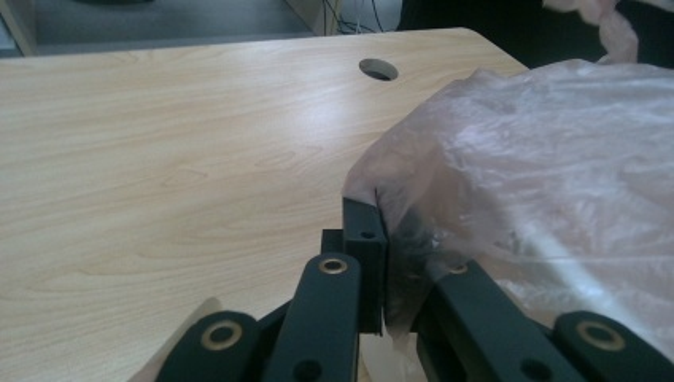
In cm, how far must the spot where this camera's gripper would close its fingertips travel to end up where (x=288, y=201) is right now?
15.1

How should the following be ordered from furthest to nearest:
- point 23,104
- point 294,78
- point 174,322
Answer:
point 294,78 → point 23,104 → point 174,322

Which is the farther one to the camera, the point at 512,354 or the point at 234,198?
the point at 234,198

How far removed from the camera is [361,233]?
0.080 m

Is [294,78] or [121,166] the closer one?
[121,166]

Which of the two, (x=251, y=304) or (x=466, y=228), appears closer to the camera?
(x=466, y=228)

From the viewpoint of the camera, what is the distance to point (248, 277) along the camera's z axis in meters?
0.211

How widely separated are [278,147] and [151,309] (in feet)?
0.512

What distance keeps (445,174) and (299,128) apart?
0.246 meters

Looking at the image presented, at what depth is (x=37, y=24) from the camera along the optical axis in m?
1.350

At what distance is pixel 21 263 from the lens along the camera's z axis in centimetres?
19.0

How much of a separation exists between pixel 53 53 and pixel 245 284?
1.543 meters

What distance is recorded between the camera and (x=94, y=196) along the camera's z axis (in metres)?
0.227

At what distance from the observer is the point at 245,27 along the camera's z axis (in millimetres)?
1662

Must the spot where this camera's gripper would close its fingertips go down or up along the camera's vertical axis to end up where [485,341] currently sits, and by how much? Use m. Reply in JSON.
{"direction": "down", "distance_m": 0.017}

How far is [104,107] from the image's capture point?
28.4 centimetres

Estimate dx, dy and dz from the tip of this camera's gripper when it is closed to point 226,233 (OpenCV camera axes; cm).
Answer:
(-8.4, 2.2, 11.6)

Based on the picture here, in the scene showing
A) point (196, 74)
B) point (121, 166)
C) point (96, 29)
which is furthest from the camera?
point (96, 29)

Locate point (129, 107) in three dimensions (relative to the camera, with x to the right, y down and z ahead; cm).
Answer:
(-17.5, -7.0, 29.0)

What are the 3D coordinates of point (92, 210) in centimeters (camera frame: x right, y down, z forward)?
(-15.7, 1.3, 22.0)

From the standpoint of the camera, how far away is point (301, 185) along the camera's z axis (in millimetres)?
270

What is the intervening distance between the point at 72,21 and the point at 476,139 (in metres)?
1.866

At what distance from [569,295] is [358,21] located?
6.238 feet

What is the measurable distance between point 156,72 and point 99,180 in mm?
142

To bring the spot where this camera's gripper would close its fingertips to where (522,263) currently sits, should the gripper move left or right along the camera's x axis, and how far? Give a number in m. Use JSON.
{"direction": "right", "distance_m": 0.034}

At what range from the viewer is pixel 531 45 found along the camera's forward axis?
1.025 m

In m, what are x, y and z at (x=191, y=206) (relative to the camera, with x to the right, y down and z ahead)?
(-0.100, 0.011, 0.237)
